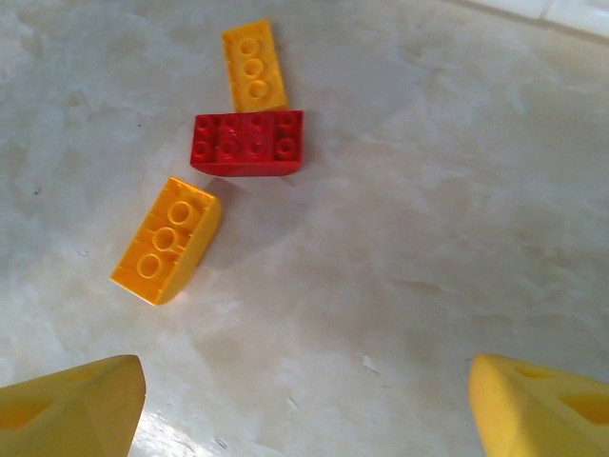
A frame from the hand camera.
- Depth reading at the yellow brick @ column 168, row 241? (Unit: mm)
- Looks like 201 mm.
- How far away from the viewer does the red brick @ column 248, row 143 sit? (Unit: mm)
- Its depth is about 204 mm.
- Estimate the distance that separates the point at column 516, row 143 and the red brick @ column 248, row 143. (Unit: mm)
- The distance is about 147 mm.
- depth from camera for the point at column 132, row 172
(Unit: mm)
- Its depth is about 235 mm.
